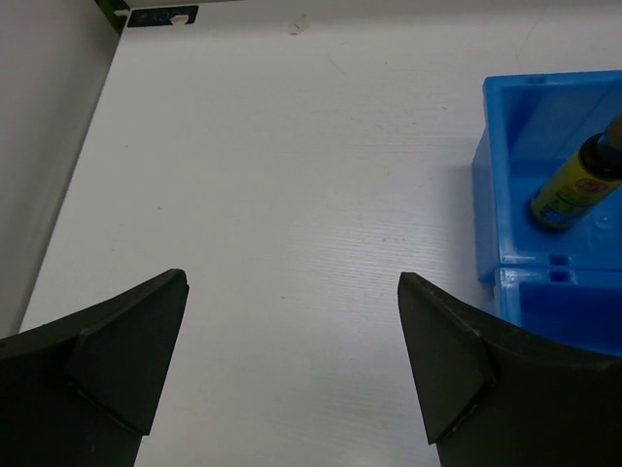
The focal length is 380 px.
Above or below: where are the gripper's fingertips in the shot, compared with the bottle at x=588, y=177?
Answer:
Below.
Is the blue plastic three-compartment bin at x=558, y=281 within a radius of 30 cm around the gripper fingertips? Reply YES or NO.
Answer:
YES.
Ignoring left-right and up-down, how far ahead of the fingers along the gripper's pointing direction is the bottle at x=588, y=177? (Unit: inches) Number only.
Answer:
4.9
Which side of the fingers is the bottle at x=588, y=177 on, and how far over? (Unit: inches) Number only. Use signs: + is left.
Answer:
-8.2
